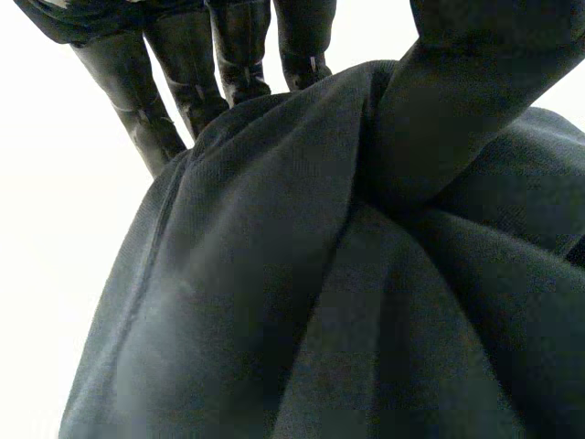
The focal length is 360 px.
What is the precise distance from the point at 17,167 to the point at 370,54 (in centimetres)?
60.5

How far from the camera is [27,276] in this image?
0.543 metres

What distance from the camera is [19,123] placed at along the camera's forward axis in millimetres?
585

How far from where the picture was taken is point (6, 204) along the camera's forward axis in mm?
565

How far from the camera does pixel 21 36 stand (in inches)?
23.92

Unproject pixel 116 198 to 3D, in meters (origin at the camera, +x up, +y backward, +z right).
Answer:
(0.039, -0.566, -0.280)

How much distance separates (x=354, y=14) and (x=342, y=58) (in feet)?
0.276

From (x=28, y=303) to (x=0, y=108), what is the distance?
0.326 m

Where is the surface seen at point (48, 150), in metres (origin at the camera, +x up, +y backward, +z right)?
(0.117, -0.578, -0.397)

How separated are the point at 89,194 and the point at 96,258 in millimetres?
103

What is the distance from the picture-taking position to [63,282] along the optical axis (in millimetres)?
547

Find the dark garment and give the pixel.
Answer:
(274, 302)

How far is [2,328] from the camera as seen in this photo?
1.721 ft

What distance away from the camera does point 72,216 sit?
1.844 ft

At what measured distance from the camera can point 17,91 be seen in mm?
593
